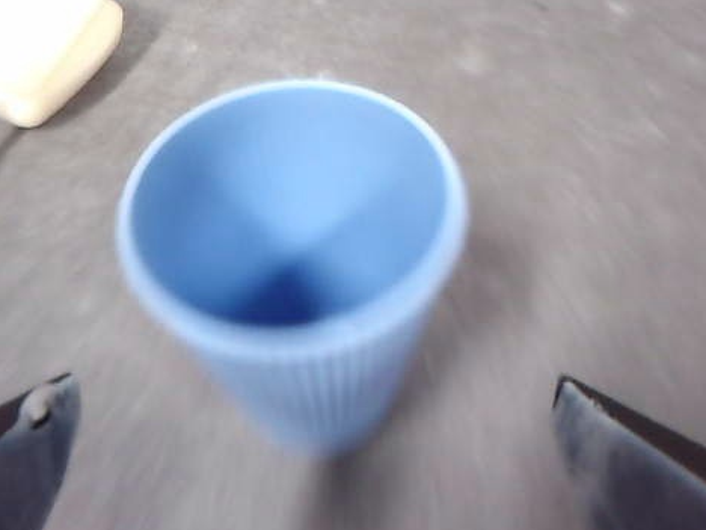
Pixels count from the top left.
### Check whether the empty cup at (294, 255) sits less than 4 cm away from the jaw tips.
no

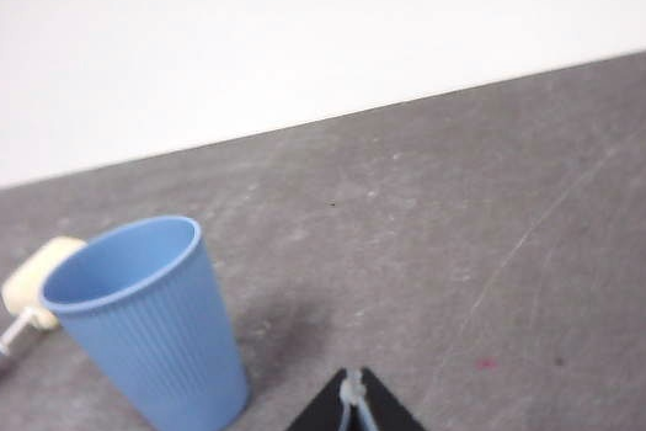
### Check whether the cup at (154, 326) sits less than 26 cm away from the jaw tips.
yes

